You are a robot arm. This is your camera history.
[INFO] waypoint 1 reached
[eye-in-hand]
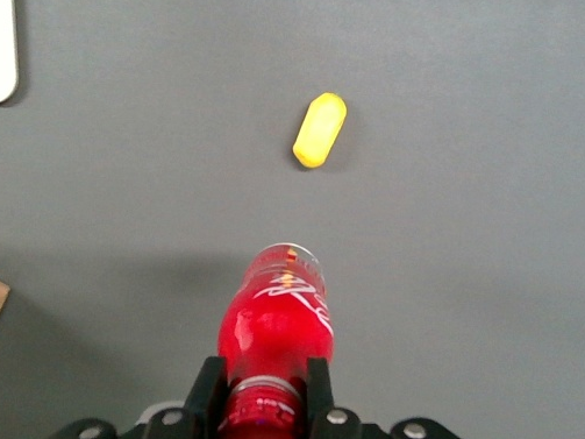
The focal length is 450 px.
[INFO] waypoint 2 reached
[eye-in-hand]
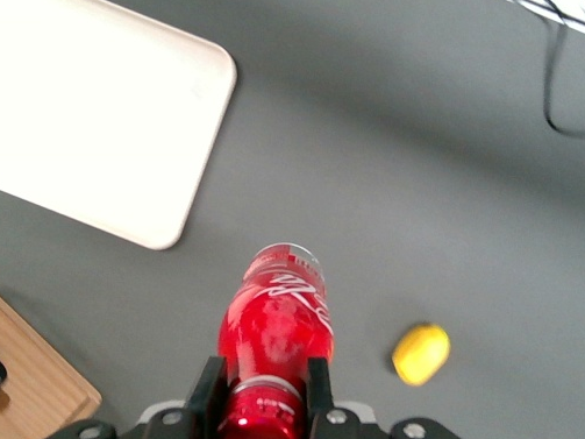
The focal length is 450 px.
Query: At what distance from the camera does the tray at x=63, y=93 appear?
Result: 561 mm
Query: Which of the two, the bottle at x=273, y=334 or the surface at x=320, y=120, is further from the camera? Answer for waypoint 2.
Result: The surface at x=320, y=120
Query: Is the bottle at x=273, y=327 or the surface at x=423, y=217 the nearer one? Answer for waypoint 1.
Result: The bottle at x=273, y=327
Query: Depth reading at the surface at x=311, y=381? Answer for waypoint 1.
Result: 129 mm
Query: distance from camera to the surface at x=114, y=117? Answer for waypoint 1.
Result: 525 mm
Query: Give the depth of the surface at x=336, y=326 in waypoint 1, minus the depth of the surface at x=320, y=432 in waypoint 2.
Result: 480 mm
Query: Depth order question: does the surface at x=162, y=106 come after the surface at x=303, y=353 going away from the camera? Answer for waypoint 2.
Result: Yes
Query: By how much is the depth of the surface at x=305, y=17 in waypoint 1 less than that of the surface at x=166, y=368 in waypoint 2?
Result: 110 mm
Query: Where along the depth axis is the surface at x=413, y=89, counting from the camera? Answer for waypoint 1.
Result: 519 mm
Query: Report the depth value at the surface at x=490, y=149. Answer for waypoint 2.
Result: 568 mm
